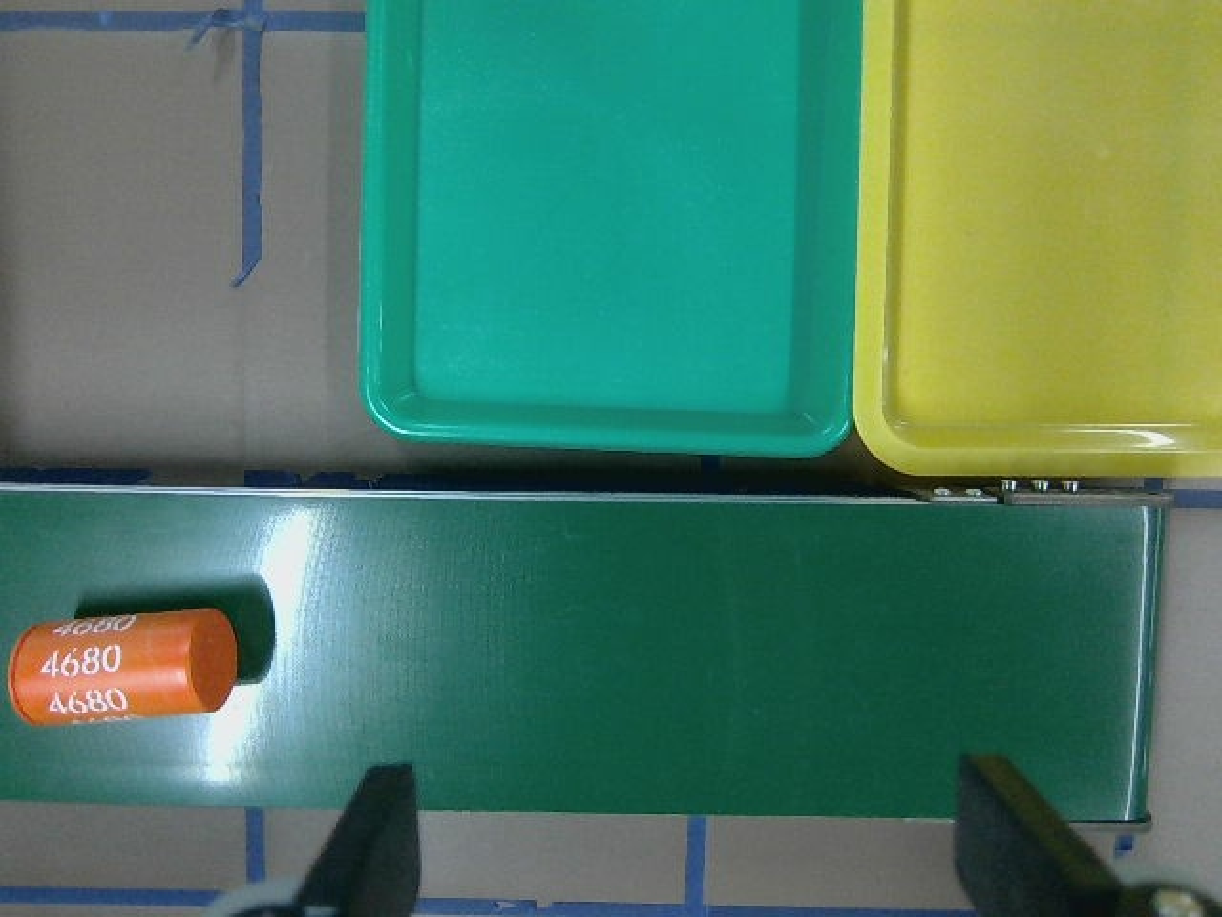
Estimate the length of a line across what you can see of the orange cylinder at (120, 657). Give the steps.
Physical size ≈ 4.5 cm
Edges: (117, 615), (126, 716)
Size in the image = √((126 − 117)² + (716 − 615)²) = 101 px
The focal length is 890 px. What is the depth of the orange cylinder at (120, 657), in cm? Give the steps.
Distance = focal length × physical size ÷ size in the image = 890 × 4.5 ÷ 101 = 39.7 cm
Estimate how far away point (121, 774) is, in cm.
42.1
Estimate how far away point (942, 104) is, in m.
0.45
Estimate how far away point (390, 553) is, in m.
0.41
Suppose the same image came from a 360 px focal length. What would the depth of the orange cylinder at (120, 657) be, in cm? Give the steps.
Distance = focal length × physical size ÷ size in the image = 360 × 4.5 ÷ 101 = 16.0 cm
